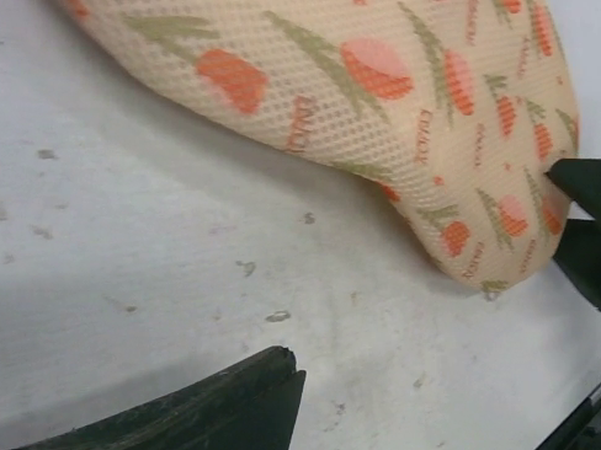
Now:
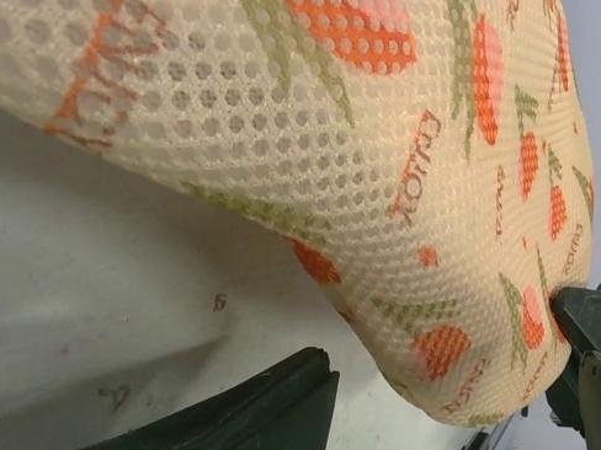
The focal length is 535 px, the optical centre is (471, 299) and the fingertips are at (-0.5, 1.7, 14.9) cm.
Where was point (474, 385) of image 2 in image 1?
[478, 260]
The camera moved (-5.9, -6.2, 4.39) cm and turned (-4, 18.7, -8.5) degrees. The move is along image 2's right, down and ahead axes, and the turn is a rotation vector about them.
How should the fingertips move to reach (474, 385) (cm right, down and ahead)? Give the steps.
In image 1: (478, 260)
Lens distortion: small
With the camera's turn undone = (478, 260) rotated by (4, -18.7, 8.5) degrees = (307, 207)
Shift in y = 207 - 385 = -178 px
Pixels from centre = 207 - 299 = -92 px
Depth = (focal length × move down - pixels from centre × move ahead) / shift = (535 × (-6.2) - (-92) × 4.39) / (-178) = (-3317 - (-403.88)) / (-178) = -2913.12 / (-178) = 16.4 cm
Right of the camera = (x - centre x) × depth / focal length = (474 - 471) × 16.4 / 535 = 0.1 cm
Down from the camera = (y - centre y) × depth / focal length = (385 - 299) × 16.4 / 535 = 2.6 cm
Offset = (right, down, depth) - fingertips = (0.1, 2.6, 16.4) - (-0.5, 1.7, 14.9) = (0.6, 0.9, 1.5) cm
Between the fingers? maybe
